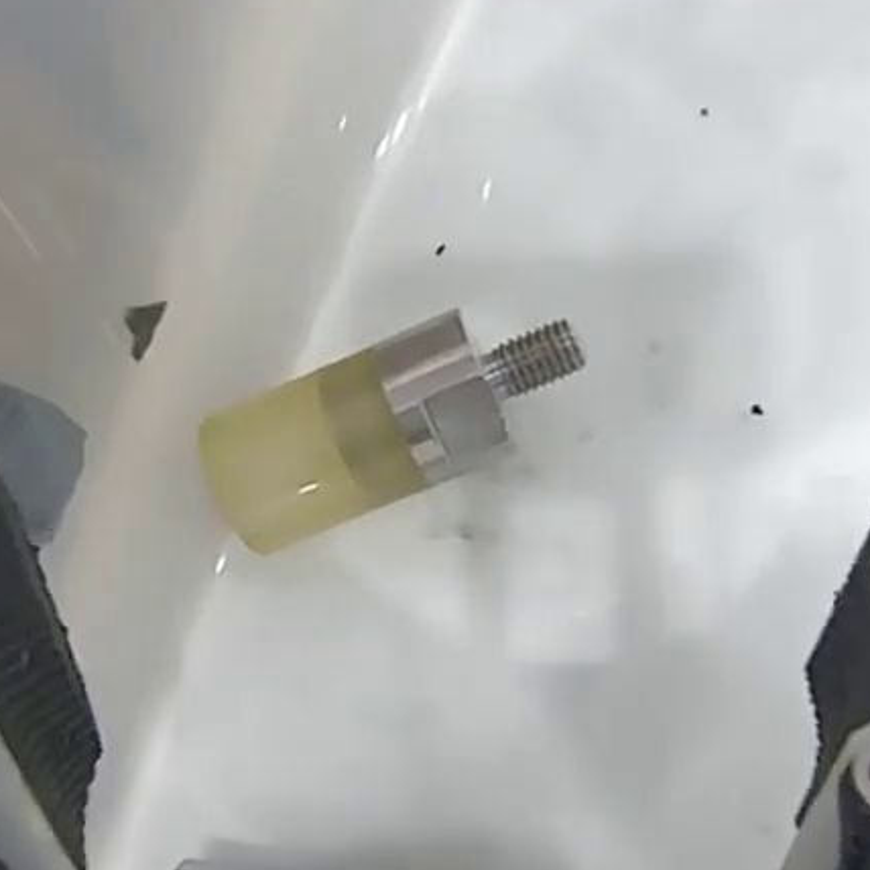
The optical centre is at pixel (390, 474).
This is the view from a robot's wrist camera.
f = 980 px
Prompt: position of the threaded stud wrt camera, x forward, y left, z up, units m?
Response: 0.154, 0.005, 0.009

